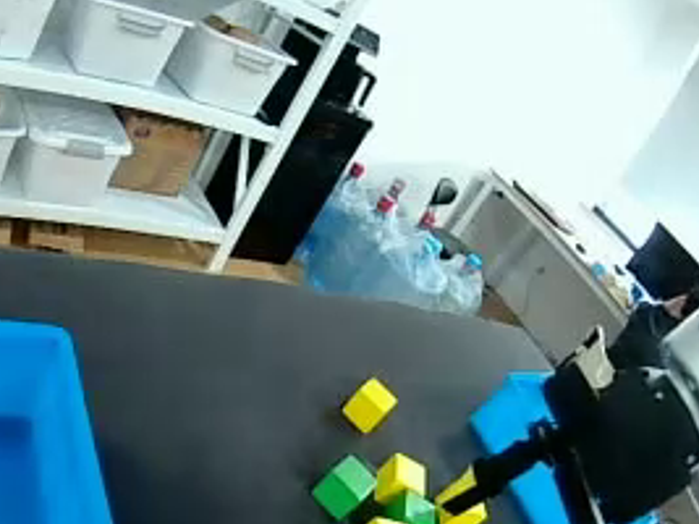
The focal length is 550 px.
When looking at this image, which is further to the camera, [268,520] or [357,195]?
[357,195]

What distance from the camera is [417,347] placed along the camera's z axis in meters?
0.655

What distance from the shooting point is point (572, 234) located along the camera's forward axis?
2787mm

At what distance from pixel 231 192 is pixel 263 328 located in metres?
1.564

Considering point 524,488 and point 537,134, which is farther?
point 537,134

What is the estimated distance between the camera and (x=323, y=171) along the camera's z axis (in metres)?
2.015

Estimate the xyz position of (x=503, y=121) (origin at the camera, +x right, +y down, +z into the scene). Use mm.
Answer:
(867, -777, 2882)

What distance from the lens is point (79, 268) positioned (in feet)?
1.360

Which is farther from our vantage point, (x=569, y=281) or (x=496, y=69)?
(x=569, y=281)

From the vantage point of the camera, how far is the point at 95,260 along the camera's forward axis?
1.421 ft

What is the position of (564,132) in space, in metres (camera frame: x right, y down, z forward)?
(1.336, -0.823, 3.143)

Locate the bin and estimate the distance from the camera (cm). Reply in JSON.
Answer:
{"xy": [92, 504], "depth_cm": 19.5}

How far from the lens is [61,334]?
25.6 centimetres

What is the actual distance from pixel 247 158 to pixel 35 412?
1676 millimetres

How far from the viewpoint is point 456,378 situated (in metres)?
0.658

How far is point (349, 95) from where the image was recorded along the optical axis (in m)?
1.995

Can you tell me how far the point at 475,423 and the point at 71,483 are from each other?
459mm

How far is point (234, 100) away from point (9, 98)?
2.136 feet
